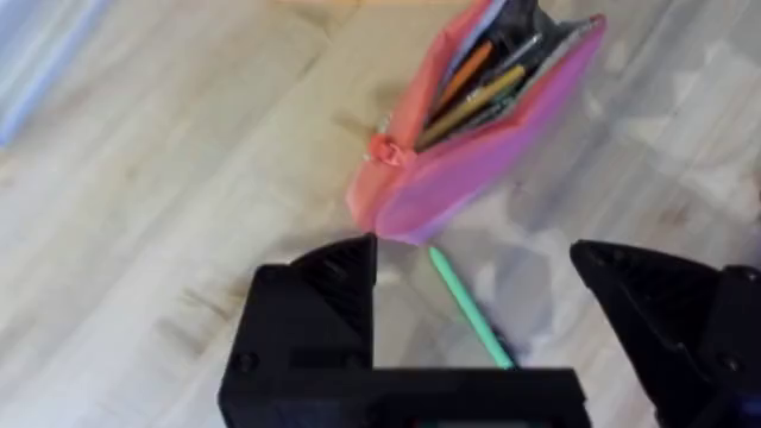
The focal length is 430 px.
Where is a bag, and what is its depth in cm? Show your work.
Position in the image: (416, 184)
Edges: (414, 78), (523, 148)
Apparent size = √((523 − 414)² + (148 − 78)²) = 130 px
Real size ≈ 9.3 cm
Depth = focal length × real size / apparent size = 430 × 9.3 / 130 = 30.8 cm
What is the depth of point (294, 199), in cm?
36.5
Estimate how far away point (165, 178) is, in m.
0.37
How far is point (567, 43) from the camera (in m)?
0.30
